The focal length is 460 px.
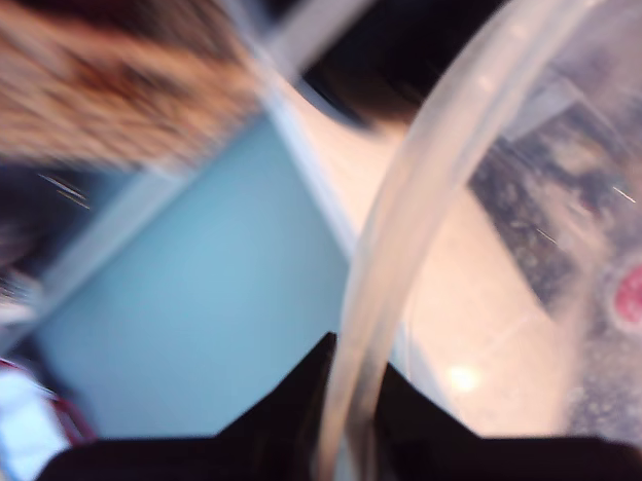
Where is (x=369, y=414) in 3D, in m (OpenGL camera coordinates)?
(0.010, -0.035, -0.092)

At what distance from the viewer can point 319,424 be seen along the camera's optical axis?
0.310ft

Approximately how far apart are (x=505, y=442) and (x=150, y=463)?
0.042 meters

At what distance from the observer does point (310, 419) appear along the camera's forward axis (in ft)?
0.287

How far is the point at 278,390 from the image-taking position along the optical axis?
97 mm

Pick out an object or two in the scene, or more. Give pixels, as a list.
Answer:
- plastic microwave lid (526, 260)

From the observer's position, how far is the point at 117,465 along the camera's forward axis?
5.5cm

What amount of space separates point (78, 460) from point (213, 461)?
0.016 meters

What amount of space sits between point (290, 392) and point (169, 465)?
1.68 inches

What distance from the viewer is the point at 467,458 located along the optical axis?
0.054 meters

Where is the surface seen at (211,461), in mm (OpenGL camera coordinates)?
(-13, -26, -55)

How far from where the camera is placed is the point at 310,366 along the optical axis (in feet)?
0.353

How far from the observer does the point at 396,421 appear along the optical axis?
83 millimetres

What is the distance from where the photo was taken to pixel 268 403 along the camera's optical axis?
0.300 feet
